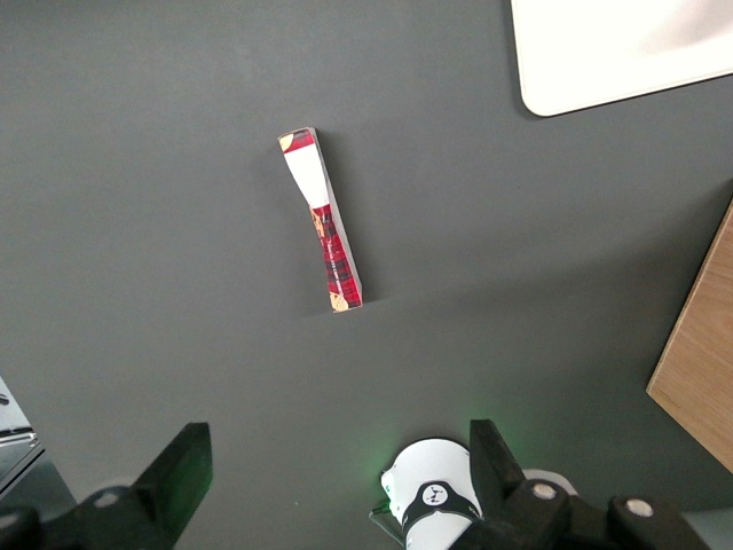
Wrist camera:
forward gripper travel left to the red cookie box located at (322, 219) ... 413 millimetres
left/right shift for the red cookie box ... left: 45 millimetres
the red cookie box up/down offset (gripper frame) ... up: 62 millimetres
